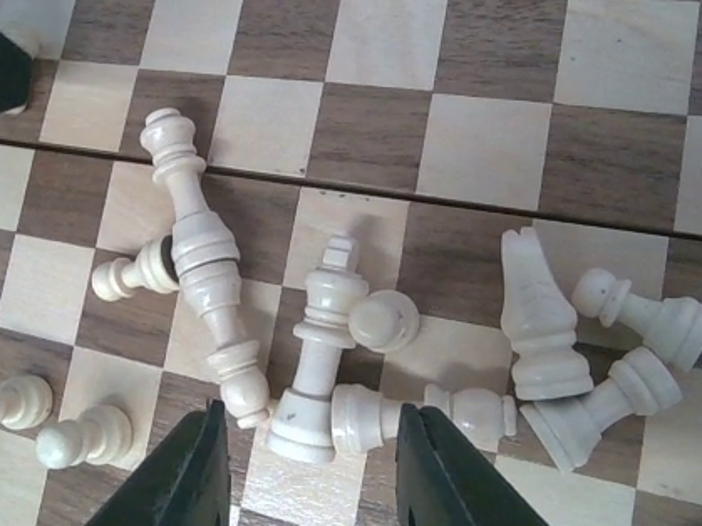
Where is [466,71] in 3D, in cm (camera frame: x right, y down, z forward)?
(3.1, -5.1, 17.4)

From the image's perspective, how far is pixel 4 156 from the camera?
8.03 inches

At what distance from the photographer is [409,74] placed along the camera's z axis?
0.177 m

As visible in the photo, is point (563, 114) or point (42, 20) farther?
point (42, 20)

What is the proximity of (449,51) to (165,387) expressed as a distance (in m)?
0.122

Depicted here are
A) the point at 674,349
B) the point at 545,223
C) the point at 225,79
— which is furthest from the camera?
the point at 225,79

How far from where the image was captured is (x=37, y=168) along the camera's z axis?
0.201 metres

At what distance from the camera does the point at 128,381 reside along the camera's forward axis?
0.187 m

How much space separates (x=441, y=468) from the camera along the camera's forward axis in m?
0.075

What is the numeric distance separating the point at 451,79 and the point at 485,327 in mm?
65

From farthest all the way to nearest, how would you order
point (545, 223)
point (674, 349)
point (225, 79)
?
1. point (225, 79)
2. point (545, 223)
3. point (674, 349)

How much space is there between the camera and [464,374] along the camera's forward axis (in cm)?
16.7

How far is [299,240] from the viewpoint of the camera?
0.179 m

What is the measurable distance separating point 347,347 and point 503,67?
8.3 centimetres

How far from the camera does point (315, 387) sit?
0.161 m

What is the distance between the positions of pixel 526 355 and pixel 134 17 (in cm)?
15.3

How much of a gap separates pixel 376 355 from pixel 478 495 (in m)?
0.103

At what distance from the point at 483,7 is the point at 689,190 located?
0.227 feet

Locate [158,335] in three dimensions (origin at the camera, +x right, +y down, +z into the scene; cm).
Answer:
(-5.5, 2.1, 18.6)

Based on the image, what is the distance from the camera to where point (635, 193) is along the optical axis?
0.162 metres

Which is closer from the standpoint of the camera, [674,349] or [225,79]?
[674,349]

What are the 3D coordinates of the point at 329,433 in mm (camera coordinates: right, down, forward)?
(-5, 40, 159)

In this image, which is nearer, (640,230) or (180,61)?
(640,230)
